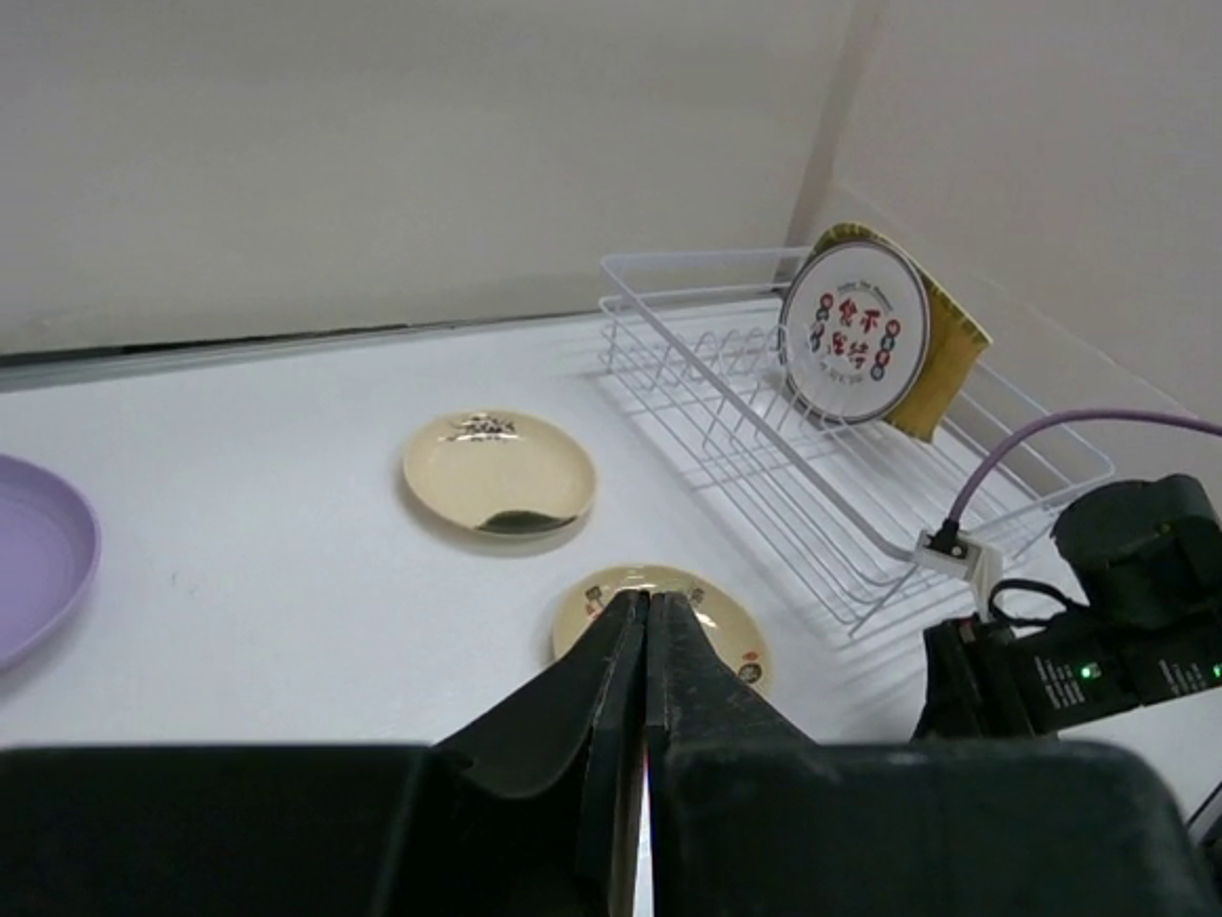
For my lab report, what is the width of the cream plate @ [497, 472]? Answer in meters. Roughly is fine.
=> approx. 0.15 meters
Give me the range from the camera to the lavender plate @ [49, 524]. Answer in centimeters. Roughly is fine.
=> approx. 50 centimeters
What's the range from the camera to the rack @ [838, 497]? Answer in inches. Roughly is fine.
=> approx. 27 inches
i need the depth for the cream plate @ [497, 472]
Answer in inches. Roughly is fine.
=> approx. 26 inches
